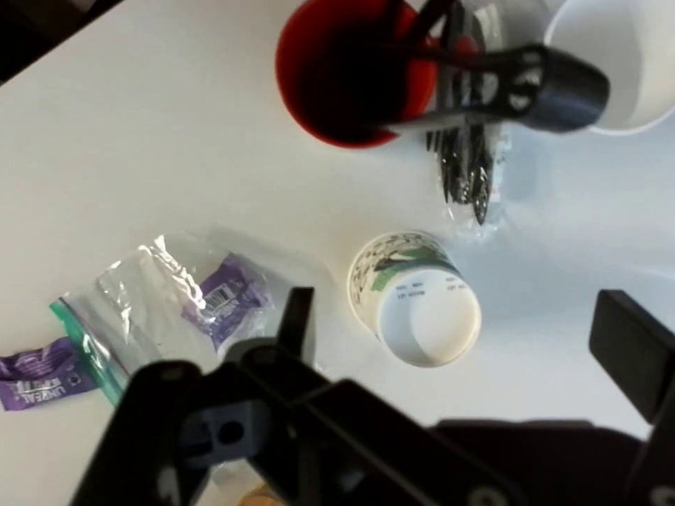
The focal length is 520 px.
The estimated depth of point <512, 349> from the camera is 41.9 cm.
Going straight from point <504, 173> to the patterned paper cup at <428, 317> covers 16.0 cm.
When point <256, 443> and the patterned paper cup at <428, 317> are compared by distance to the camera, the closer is point <256, 443>.
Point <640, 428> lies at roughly 43.0 cm from the camera.
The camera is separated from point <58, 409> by 41.9 cm.
